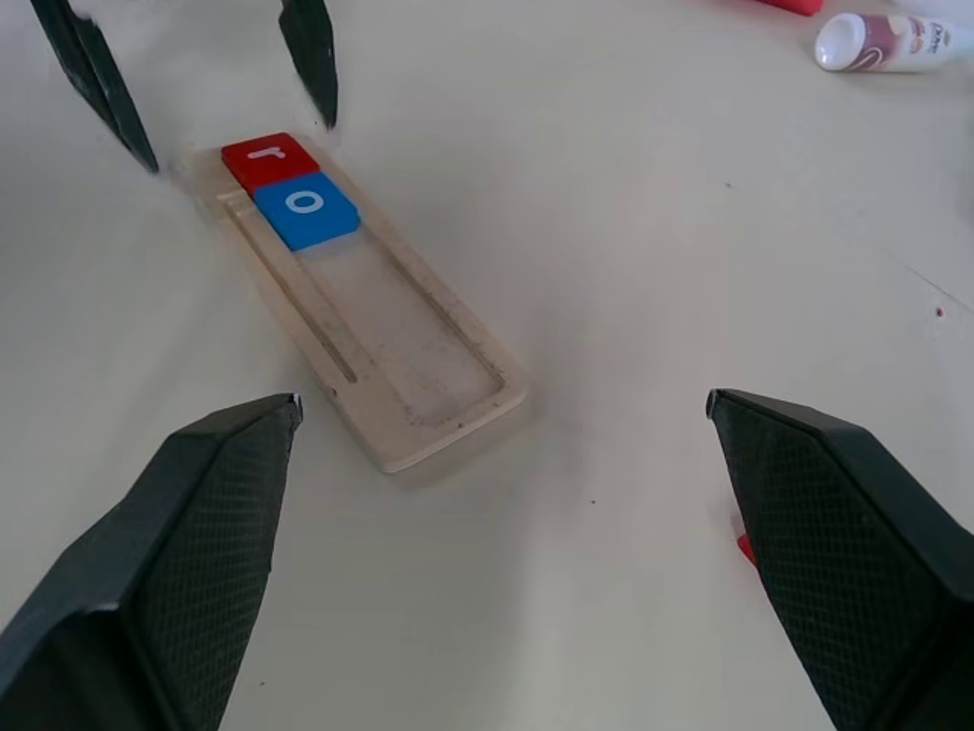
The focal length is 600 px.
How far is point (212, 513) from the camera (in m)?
0.07
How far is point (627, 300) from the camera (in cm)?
25.2
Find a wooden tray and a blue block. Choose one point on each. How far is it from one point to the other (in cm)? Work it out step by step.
Wooden tray: pixel (401, 354), depth ≈ 21.1 cm
Blue block: pixel (306, 206), depth ≈ 24.6 cm
Gap across the image ≈ 7.5 cm
Depth gap = 24.6 - 21.1 = 3.5 cm
Total distance = √(gap across the image² + depth gap²) = √(7.5² + 3.5²) = 8.3 cm
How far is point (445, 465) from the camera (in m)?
0.20
